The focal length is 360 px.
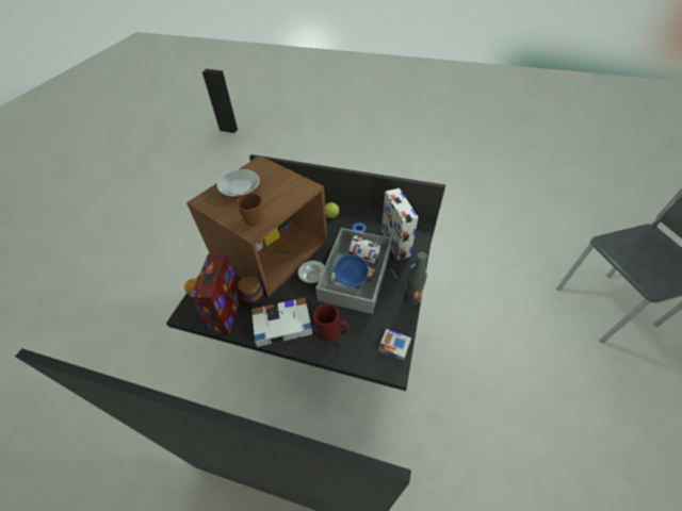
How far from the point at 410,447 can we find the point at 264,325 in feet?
3.468

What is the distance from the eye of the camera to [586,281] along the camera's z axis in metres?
2.331

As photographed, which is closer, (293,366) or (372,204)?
(372,204)

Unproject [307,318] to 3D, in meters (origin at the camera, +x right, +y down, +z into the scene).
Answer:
(-0.111, 0.210, 1.186)

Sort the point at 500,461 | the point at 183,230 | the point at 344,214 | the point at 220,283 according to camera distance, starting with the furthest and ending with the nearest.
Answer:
the point at 183,230 > the point at 500,461 > the point at 344,214 > the point at 220,283

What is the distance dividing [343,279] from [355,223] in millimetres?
347

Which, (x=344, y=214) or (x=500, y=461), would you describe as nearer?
(x=344, y=214)

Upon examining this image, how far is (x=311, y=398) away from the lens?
6.157 feet

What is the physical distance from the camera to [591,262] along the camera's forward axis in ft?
7.985

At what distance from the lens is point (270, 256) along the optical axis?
139.9 centimetres

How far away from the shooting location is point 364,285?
130.8cm

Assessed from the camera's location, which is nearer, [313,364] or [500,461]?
[313,364]

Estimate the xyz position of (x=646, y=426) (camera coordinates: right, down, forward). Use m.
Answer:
(1.498, 0.839, 1.759)

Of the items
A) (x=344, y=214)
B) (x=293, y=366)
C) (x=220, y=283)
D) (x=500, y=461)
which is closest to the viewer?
(x=220, y=283)

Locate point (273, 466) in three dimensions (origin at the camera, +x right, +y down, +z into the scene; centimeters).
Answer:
(-17.3, 54.2, 91.8)

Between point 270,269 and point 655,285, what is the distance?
1.845 m

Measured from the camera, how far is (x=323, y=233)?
4.655 feet

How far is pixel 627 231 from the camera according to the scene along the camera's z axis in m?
1.985

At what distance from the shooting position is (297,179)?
1275 millimetres

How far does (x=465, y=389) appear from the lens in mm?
1894

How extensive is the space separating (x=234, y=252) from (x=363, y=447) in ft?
3.808

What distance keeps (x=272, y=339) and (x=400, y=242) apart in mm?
563

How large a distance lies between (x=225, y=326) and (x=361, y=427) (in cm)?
100.4
